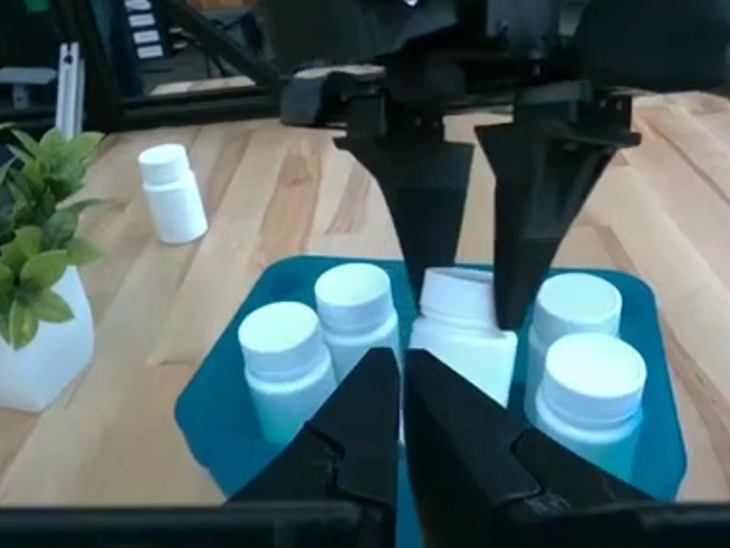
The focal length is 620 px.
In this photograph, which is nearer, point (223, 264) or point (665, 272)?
point (665, 272)

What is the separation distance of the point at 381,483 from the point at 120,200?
0.565m

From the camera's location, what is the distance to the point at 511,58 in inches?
8.00

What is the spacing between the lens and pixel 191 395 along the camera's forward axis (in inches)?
9.86

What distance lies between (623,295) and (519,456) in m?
0.231

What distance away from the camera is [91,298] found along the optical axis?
438 mm

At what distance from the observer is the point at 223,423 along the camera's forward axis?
10.27 inches

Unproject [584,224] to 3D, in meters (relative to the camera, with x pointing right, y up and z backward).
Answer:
(0.159, 0.036, -0.455)

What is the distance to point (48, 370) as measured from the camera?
1.125 feet

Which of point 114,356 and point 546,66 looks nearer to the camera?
point 546,66

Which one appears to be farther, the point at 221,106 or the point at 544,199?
the point at 221,106

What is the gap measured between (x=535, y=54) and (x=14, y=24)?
3259mm

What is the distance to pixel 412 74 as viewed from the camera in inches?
8.58

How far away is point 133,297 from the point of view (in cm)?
43.5

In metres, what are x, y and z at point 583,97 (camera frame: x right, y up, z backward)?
(0.065, 0.052, -0.186)

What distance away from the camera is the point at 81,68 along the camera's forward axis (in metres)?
0.679

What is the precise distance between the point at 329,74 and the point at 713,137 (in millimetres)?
438
